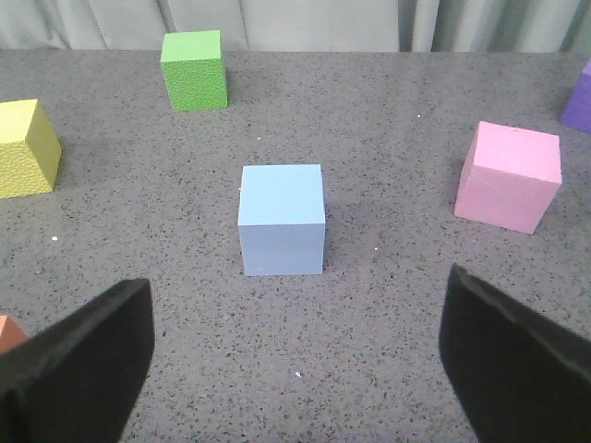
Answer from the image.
How do the surface at (385,148) and the surface at (476,350) compare, which is closer to the camera?

the surface at (476,350)

I need to know: is the surface at (293,20) nearer the camera than the surface at (96,349) is?

no

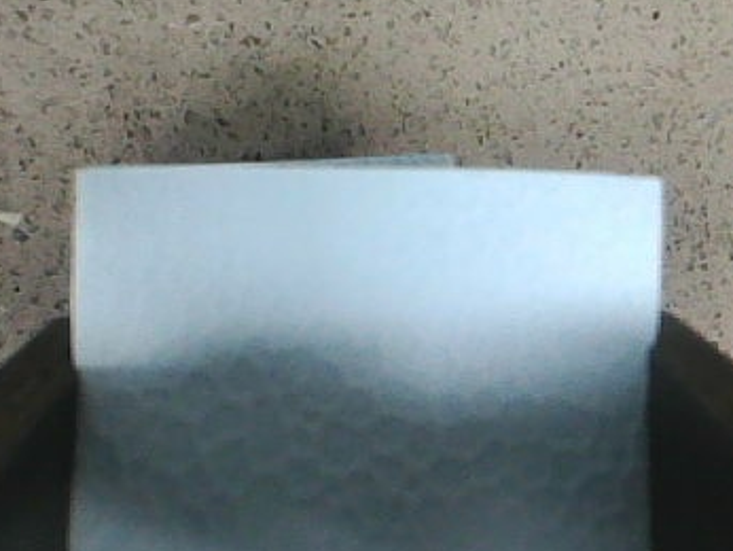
How do the surface at (32,446) and the surface at (66,81) compare, which is closer to the camera?

the surface at (32,446)

I need to know: is the surface at (420,503) nearer the camera than the surface at (575,119) is?

yes

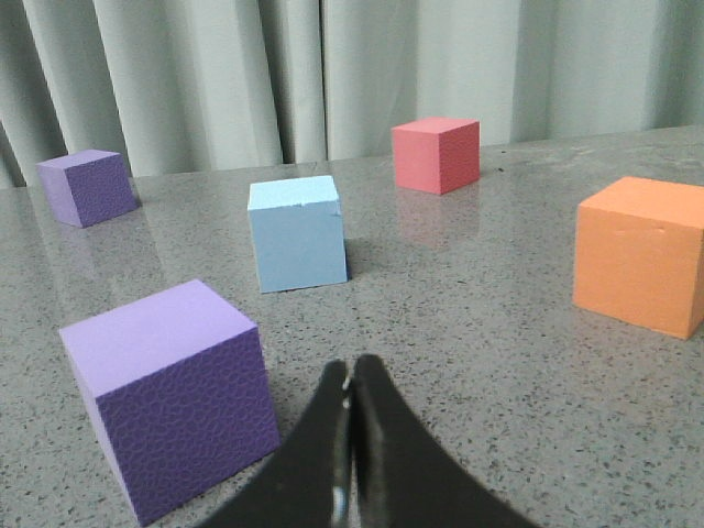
I need to know: is the surface at (110,424) nearer the camera than the surface at (317,168) is?

yes

